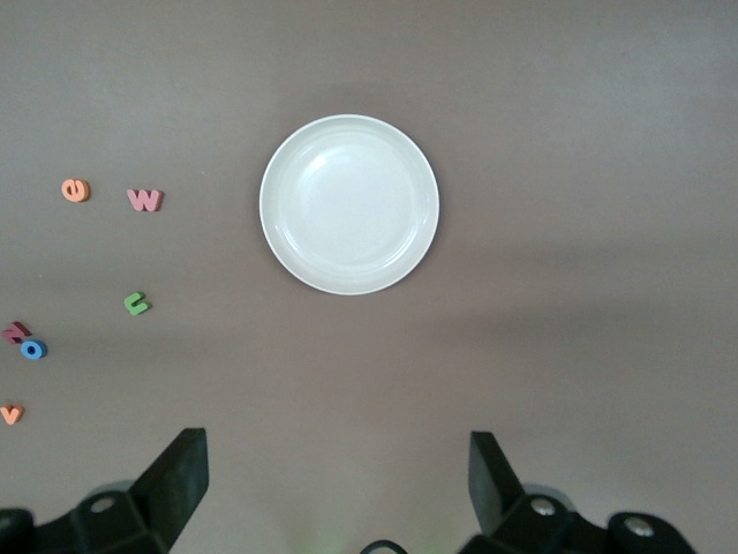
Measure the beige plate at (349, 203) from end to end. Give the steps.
True size: about 20.0 cm
Endpoints: (349, 114), (349, 294)
Apparent size = 294 - 114 = 180 px
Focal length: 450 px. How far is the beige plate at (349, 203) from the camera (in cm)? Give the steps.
Depth = focal length * true size / apparent size = 450 * 20.0 / 180 = 50.0 cm
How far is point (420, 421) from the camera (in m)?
0.588
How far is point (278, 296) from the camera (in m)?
0.545
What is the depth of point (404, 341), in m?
0.560
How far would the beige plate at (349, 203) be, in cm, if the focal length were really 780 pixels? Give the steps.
Depth = focal length * true size / apparent size = 780 * 20.0 / 180 = 86.7 cm
